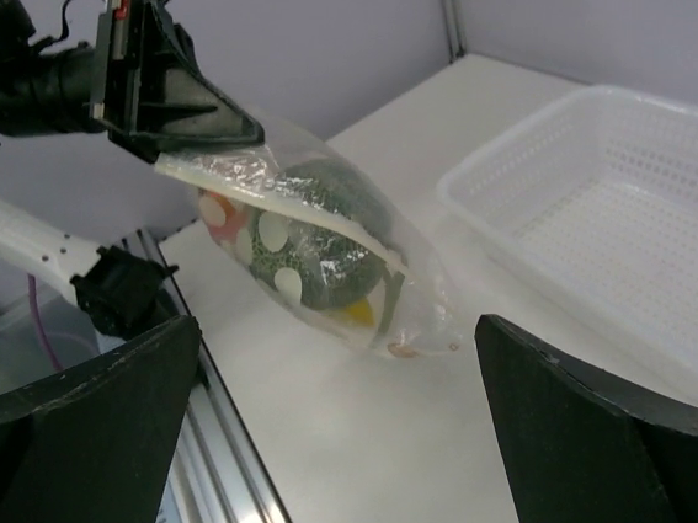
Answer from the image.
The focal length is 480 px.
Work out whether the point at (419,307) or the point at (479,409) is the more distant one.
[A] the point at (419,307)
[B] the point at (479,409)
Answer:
B
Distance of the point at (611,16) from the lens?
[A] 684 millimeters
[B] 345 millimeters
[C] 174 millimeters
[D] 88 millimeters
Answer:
A
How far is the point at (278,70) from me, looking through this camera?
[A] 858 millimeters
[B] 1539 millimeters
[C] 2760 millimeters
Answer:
A
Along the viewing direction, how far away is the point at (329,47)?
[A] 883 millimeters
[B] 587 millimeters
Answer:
A
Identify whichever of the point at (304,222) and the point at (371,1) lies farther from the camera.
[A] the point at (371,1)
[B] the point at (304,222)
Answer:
A
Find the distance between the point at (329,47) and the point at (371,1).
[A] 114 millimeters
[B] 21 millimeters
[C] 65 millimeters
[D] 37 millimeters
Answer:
A
